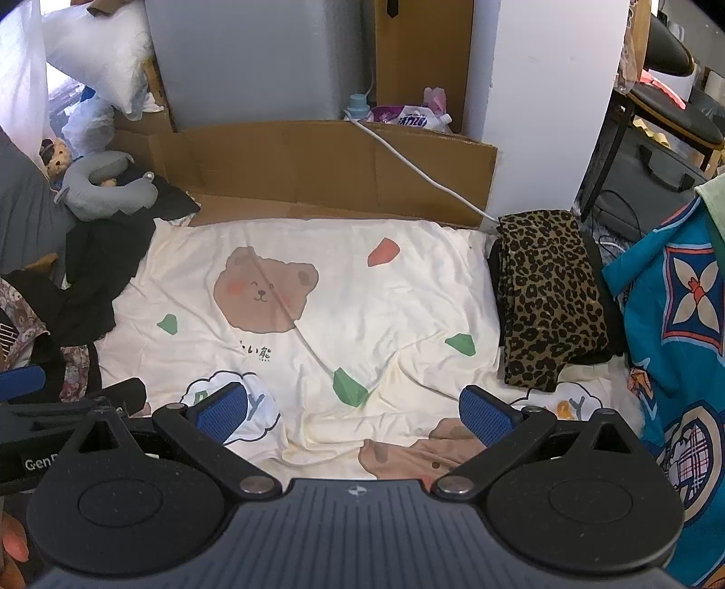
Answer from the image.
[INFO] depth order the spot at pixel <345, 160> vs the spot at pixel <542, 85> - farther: the spot at pixel <345, 160>
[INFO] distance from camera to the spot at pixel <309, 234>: 71.4 centimetres
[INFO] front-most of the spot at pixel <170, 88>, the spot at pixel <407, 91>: the spot at pixel <170, 88>
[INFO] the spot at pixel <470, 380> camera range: 50.0 centimetres
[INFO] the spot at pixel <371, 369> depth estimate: 53.0 centimetres
